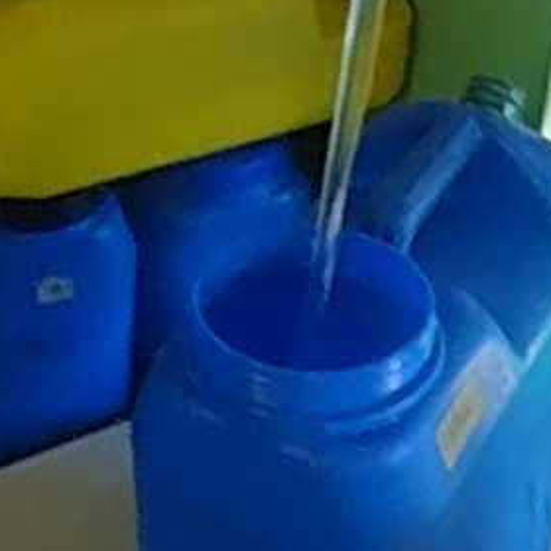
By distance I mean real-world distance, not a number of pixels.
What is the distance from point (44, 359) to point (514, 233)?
1.592 feet

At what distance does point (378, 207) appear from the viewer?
751mm

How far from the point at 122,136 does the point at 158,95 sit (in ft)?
0.14

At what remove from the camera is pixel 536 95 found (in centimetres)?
107.4

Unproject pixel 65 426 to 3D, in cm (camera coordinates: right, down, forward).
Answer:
(-17.2, 12.3, 114.3)

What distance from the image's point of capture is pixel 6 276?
114.5 centimetres

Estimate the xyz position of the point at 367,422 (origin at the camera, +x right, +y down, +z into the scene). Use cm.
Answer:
(4.1, 6.6, 63.6)

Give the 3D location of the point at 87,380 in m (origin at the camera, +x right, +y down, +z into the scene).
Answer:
(-0.153, 0.085, 1.132)

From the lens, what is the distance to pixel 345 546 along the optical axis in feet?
2.21

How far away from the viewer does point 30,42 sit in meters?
0.99

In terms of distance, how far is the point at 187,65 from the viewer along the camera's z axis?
3.464ft

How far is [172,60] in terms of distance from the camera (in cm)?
104.8

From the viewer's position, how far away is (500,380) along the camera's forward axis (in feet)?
2.39

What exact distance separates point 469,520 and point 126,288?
485 millimetres

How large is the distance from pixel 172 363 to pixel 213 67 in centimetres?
42.5

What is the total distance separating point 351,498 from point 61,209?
0.52 m

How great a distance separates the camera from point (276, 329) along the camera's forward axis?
0.71 metres
